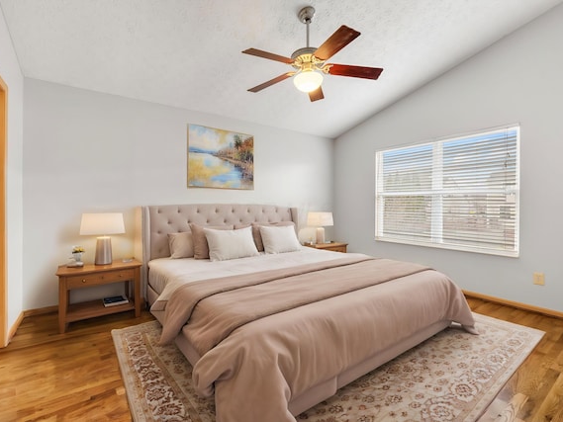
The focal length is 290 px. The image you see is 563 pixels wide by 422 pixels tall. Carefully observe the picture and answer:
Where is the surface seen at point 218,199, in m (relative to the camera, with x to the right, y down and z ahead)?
(-0.90, -0.17, 4.06)

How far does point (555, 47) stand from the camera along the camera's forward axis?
126 inches

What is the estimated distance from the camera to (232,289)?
80.6 inches

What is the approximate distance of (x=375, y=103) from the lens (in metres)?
4.47

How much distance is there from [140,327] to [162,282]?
494mm

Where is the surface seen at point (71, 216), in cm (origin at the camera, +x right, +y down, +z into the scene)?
(-226, 6, 303)

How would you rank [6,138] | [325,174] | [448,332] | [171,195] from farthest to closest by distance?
[325,174] → [171,195] → [448,332] → [6,138]

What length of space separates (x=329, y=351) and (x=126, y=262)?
2.47m

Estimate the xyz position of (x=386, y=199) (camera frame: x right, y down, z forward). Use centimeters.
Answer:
(171, -19, 484)

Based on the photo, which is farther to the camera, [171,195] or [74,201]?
[171,195]

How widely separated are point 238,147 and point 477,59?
129 inches

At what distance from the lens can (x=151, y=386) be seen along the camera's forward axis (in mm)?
1846

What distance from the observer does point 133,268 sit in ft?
9.72

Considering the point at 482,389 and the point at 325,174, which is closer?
the point at 482,389

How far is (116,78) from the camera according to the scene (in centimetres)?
303

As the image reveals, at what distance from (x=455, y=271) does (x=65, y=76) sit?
5.19 m

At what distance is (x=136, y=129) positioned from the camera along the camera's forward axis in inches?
134

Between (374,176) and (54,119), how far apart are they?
4399 mm

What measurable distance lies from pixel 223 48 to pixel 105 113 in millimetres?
1538

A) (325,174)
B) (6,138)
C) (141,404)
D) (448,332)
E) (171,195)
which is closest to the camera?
(141,404)

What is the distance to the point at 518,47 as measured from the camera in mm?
3449

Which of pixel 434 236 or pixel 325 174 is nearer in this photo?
pixel 434 236

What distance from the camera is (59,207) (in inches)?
117
